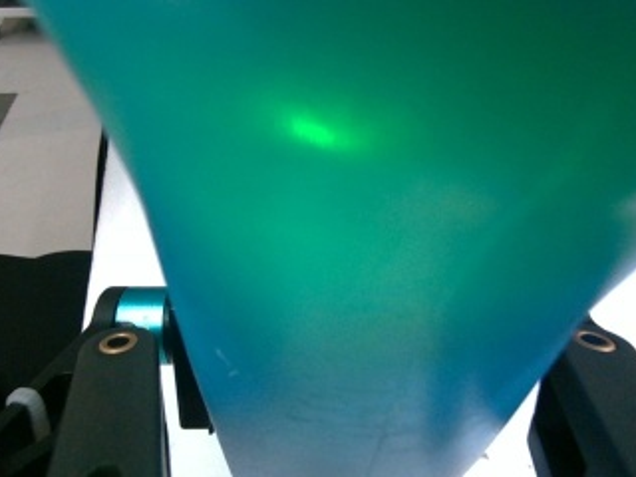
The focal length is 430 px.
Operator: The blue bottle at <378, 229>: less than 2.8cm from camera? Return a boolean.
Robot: False
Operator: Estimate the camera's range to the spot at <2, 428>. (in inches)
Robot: 2in
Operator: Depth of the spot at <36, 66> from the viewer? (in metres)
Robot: 1.59m
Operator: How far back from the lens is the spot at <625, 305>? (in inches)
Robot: 9in
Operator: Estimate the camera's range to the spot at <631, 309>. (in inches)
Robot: 9in
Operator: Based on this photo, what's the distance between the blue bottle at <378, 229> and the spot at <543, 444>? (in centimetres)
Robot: 6cm
